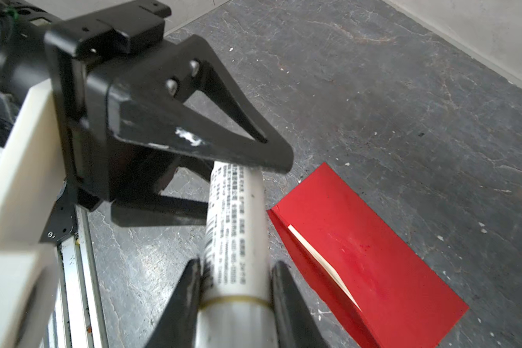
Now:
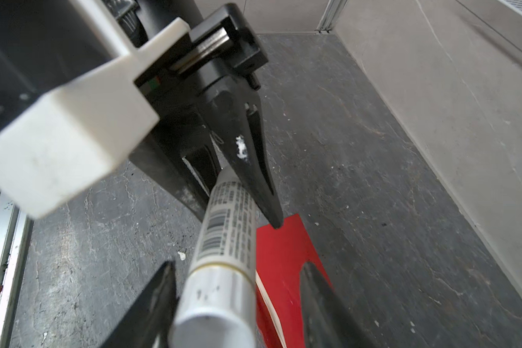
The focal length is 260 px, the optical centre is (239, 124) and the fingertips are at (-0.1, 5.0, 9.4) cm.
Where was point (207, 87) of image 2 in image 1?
[105, 111]
